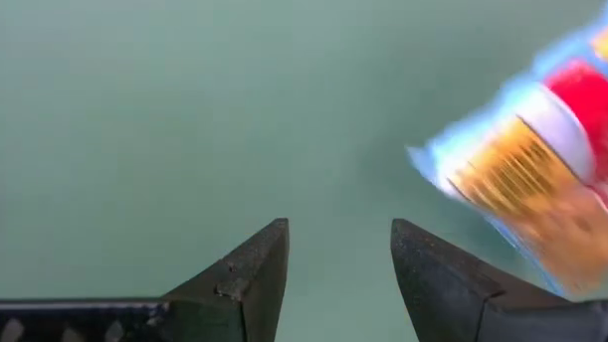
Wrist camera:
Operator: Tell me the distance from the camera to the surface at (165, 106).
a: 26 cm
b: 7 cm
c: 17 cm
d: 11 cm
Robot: c
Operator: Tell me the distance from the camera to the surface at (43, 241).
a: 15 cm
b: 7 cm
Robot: a
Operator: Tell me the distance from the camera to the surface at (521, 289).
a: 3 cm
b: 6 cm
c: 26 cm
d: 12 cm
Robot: b
